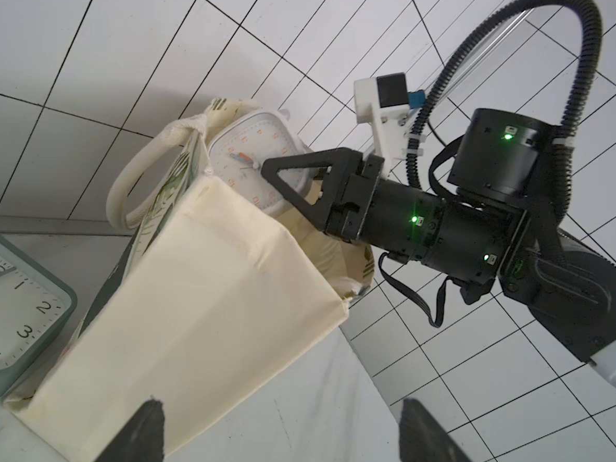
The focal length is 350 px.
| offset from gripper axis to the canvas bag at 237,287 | left by 0.023 m / down by 0.051 m |
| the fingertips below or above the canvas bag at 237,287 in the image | below |
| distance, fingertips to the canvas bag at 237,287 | 0.130 m |
